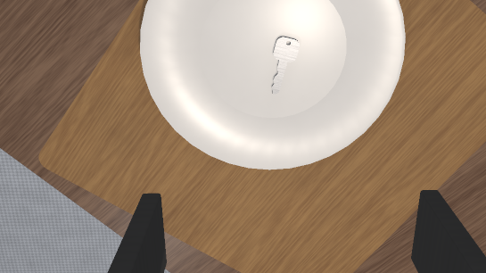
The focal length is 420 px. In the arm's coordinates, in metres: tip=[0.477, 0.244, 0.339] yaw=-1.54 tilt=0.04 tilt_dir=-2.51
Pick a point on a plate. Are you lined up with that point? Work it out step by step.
Plate: pixel (239, 27)
Spot straight below the gripper: (260, 24)
Gap right in the image ~ -0.018 m
Gap up in the image ~ -0.002 m
Image right, in the arm's axes = (cos(yaw), sin(yaw)) = (cos(-1.54), sin(-1.54)) = (0.031, -1.000)
Image up, in the arm's axes = (-sin(yaw), cos(yaw)) = (1.000, 0.031)
Move = gap right * image right + gap up * image up = -0.018 * (0.031, -1.000) + (-0.002) * (1.000, 0.031) = (-0.003, 0.018) m
Goal = tip + move = (0.477, 0.244) + (-0.003, 0.018) = (0.474, 0.262) m
Length of the move = sqrt((-0.003)**2 + 0.018**2) = 0.018 m
Lined up (within 0.02 m)? 0.018 < 0.02, so yes
